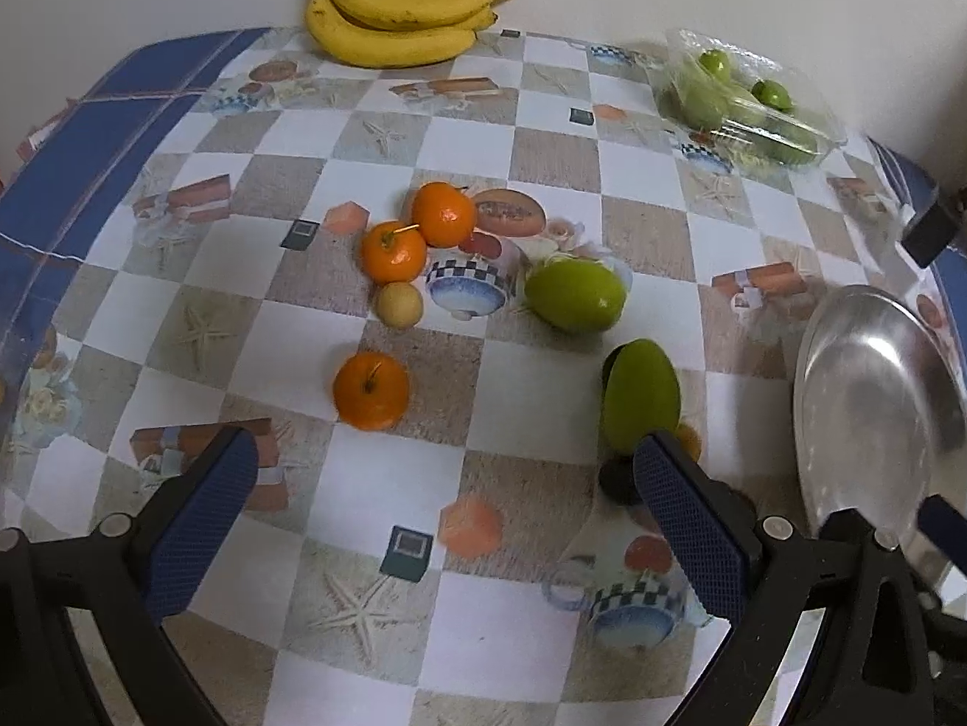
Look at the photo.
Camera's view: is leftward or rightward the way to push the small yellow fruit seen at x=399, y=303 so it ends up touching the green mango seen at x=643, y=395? rightward
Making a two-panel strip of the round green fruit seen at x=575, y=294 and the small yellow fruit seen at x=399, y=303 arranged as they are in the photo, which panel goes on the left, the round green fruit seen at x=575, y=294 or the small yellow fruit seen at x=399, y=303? the small yellow fruit
